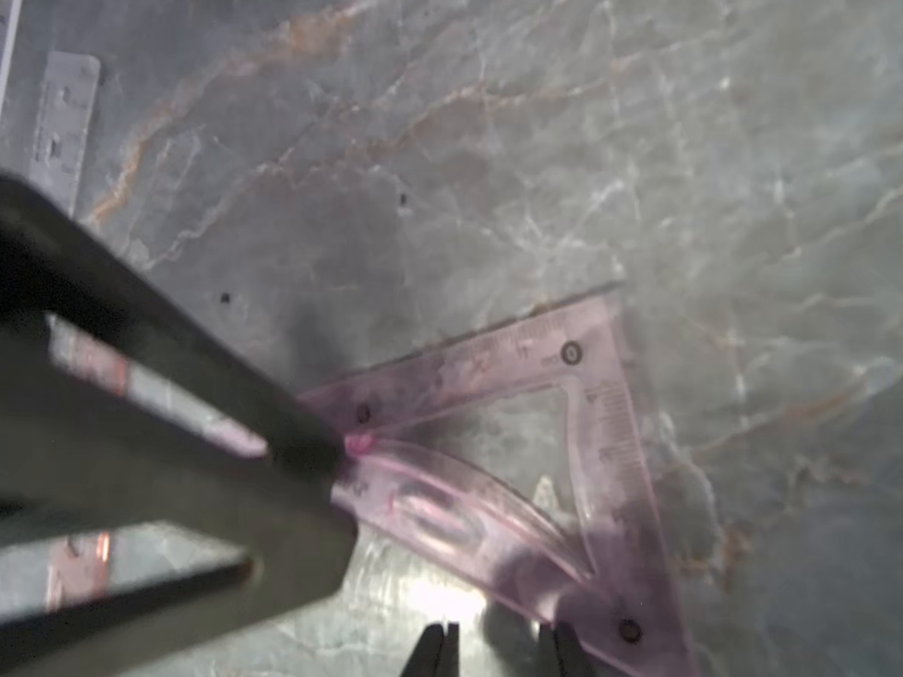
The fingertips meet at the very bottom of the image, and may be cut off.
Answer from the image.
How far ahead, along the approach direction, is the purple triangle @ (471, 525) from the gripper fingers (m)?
approximately 0.020 m

